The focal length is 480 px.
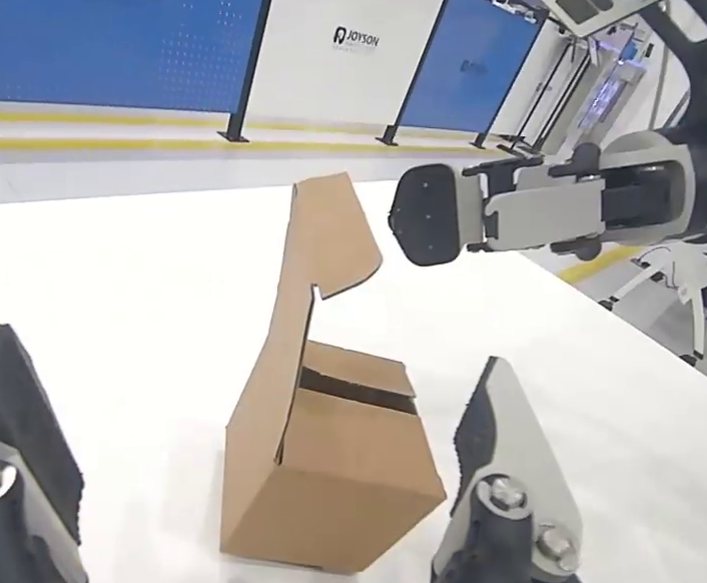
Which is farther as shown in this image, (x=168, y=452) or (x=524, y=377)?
(x=524, y=377)

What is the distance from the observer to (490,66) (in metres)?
4.15

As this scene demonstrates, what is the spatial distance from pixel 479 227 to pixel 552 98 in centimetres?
563.5

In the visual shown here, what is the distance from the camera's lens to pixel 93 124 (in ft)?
7.24

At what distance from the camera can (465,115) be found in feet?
14.33

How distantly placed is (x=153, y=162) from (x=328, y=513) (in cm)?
226.1

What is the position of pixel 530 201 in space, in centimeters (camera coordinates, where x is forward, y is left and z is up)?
(19.5, -6.3, 3.2)

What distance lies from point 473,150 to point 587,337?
14.007 feet

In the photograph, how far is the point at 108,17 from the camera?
6.339 feet

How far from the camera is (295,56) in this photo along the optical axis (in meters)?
2.75

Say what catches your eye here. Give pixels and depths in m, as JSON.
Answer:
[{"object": "carton", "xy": [327, 483], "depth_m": 0.195}]

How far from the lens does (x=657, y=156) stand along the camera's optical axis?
232 mm

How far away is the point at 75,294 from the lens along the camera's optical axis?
1.130ft

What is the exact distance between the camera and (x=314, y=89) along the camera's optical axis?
298.6 centimetres

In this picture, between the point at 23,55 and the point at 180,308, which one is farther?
the point at 23,55

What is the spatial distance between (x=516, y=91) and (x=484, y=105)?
484 millimetres

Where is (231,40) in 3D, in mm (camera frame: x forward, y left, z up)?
(2397, 594, 1240)

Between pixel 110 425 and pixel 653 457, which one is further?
pixel 653 457
